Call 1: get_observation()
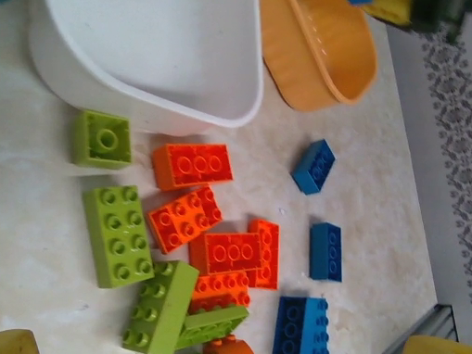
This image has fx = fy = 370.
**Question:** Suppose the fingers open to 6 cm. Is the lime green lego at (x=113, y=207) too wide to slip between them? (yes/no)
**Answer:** no

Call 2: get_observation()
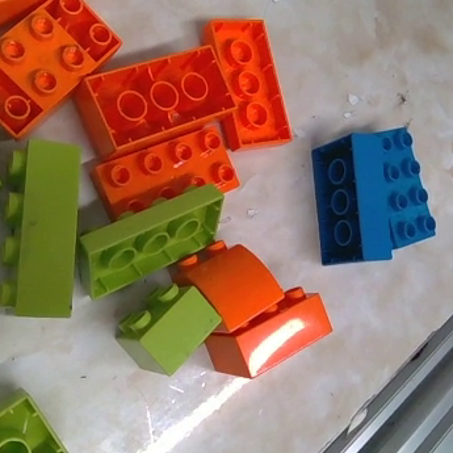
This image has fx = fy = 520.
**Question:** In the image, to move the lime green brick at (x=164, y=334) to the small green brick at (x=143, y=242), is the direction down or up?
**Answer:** up

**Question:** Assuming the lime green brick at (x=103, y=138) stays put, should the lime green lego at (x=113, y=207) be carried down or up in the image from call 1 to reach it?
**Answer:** up

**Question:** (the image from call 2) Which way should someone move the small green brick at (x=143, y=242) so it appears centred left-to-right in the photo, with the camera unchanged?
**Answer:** right

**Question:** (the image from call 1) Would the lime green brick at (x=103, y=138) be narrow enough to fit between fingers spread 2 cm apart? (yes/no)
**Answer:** no

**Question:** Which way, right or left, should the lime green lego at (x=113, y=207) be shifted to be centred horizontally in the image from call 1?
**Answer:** right

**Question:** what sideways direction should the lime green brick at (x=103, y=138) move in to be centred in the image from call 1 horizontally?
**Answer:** right

